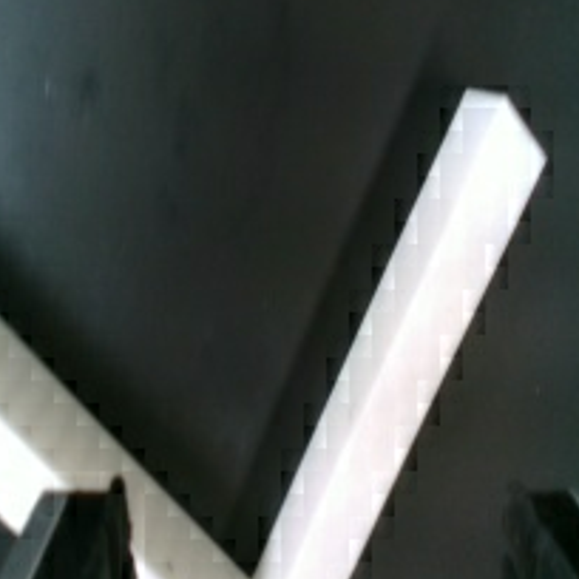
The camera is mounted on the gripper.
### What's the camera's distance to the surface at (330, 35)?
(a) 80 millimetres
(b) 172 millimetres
(b) 172 millimetres

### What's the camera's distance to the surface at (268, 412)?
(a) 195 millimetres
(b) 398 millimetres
(a) 195 millimetres

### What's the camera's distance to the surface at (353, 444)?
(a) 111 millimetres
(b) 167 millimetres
(b) 167 millimetres

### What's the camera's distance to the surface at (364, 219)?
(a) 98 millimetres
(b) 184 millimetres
(b) 184 millimetres

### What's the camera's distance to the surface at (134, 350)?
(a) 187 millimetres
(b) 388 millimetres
(a) 187 millimetres

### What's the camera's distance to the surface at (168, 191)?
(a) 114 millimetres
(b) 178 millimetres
(b) 178 millimetres

